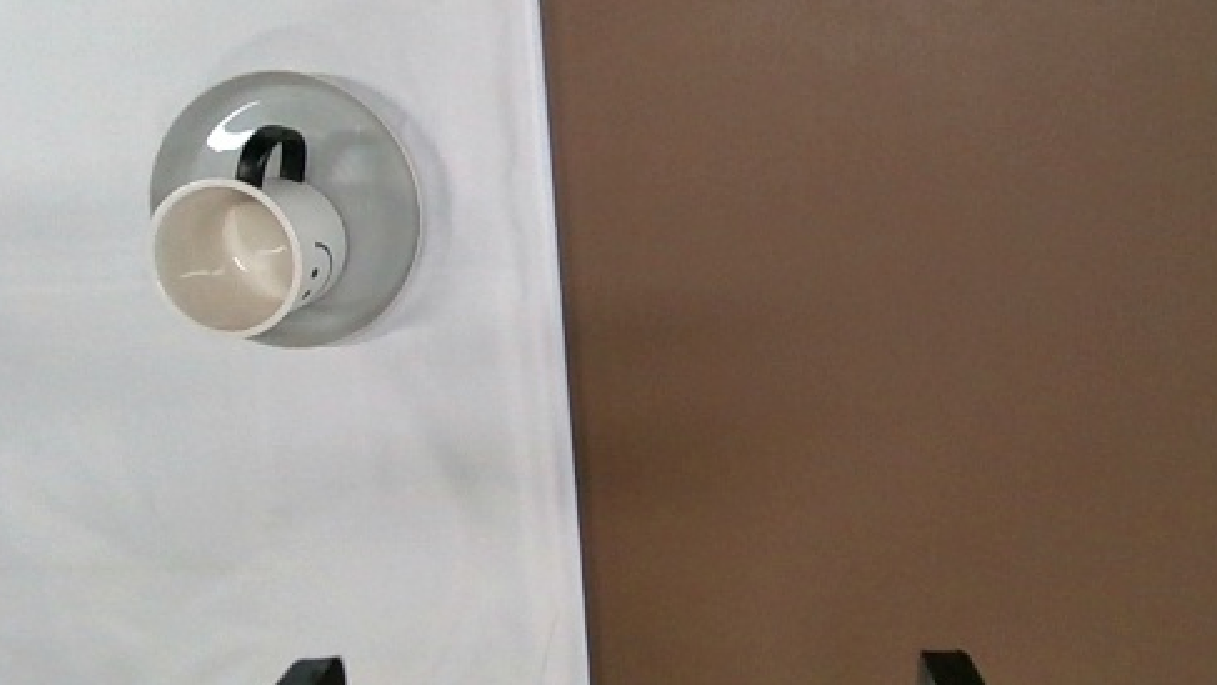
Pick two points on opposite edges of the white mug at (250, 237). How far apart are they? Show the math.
Physical size ≈ 11.3 cm
Edge pixels: (163, 293), (321, 193)
Size in the image = √((321 − 163)² + (293 − 193)²) = 187 px
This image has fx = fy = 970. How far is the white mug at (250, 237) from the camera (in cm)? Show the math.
Distance from the camera = focal length × physical size ÷ size in the image = 970 × 11.3 ÷ 187 = 58.6 cm
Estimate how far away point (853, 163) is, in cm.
63.4
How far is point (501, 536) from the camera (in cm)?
69.0
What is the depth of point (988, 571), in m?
0.68
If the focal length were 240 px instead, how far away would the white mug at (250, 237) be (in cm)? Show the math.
Distance from the camera = focal length × physical size ÷ size in the image = 240 × 11.3 ÷ 187 = 14.5 cm
